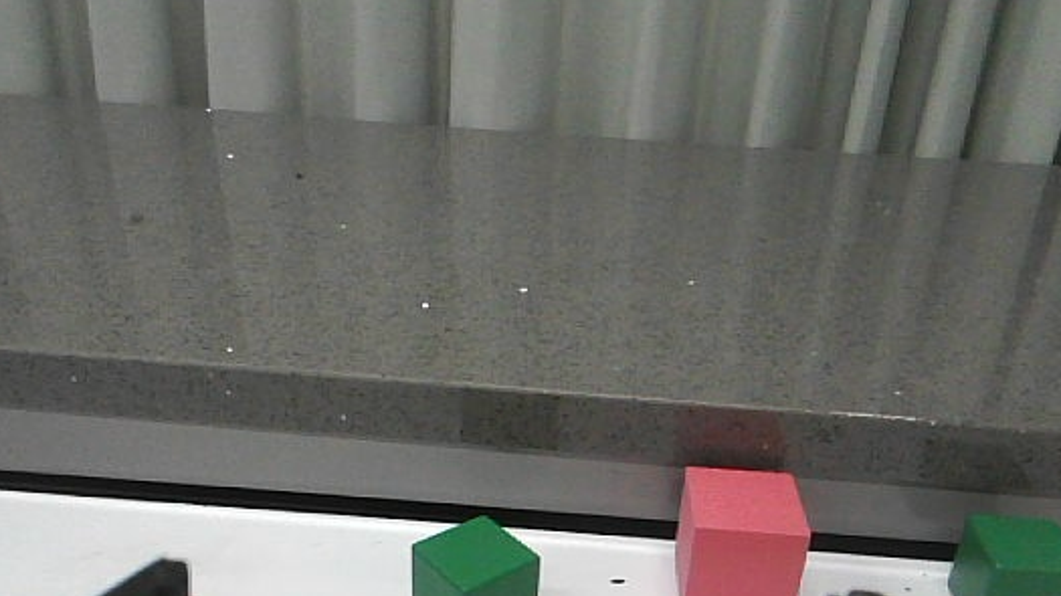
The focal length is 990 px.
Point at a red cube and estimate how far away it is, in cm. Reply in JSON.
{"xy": [744, 532], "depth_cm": 50.7}
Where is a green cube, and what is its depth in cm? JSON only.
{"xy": [475, 578], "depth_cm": 48.1}
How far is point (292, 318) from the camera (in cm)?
63.3
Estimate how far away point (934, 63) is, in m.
1.09
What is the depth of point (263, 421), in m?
0.59
